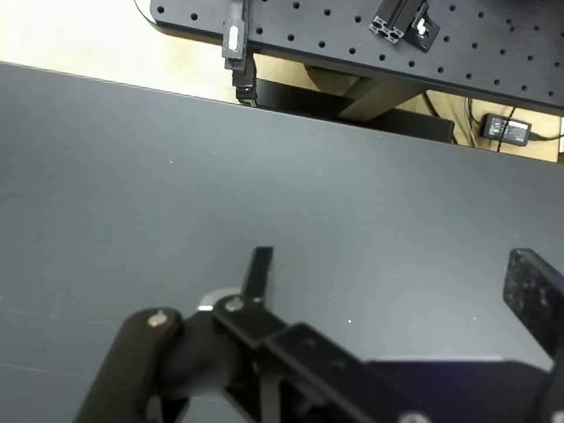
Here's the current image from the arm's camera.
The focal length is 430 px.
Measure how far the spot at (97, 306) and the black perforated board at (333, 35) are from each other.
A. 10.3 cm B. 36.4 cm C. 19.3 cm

B

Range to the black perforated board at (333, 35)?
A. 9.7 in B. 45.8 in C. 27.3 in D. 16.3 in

D

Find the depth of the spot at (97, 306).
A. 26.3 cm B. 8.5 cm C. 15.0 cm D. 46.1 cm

D

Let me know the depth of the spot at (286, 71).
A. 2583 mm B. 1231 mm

B

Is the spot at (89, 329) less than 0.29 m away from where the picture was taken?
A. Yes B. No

B

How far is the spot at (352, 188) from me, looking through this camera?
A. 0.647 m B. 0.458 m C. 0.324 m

B

